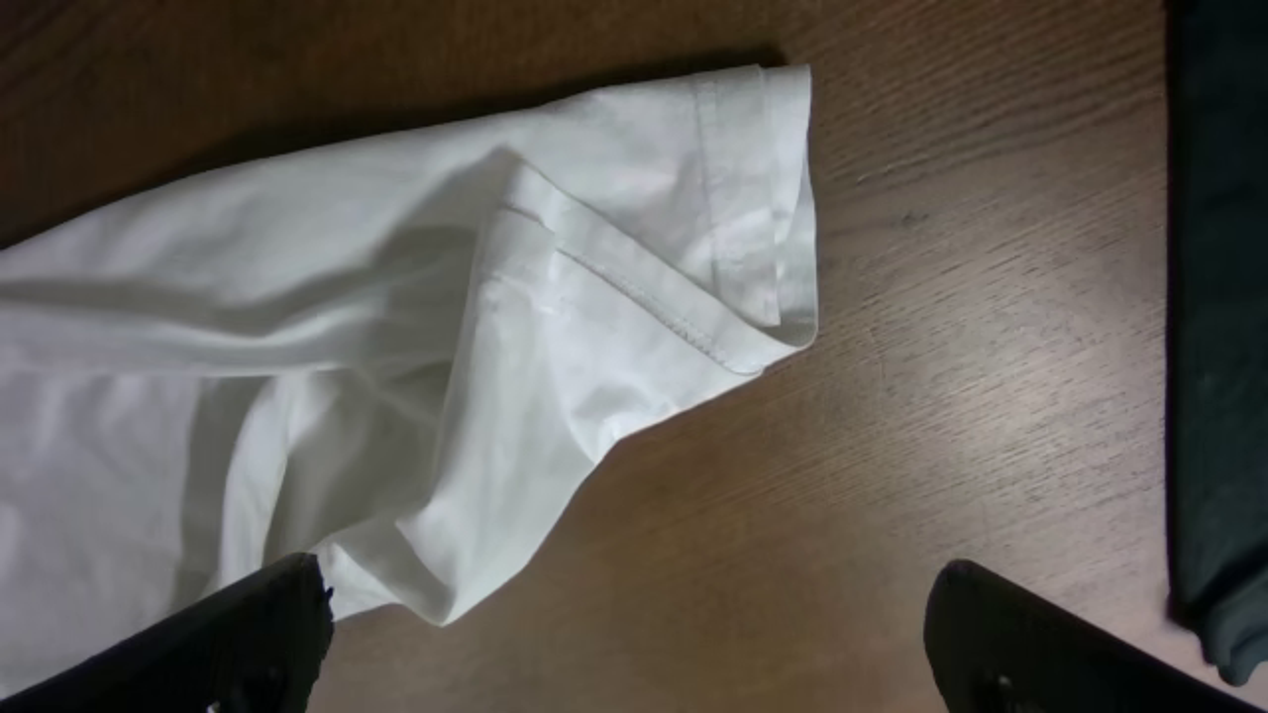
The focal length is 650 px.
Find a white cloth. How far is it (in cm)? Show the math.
Location: (345, 343)
Opposite edges: (354, 141), (453, 616)
Span in the image = √((453 - 354)² + (616 - 141)²) = 485 px
Real span ≈ 16.5 cm
Depth = focal length × real span / span in the image = 650 × 16.5 / 485 = 22.1 cm
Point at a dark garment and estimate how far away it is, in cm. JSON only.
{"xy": [1217, 418], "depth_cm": 24.7}
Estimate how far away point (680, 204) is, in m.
0.215
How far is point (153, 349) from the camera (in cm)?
23.3
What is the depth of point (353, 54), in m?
0.196
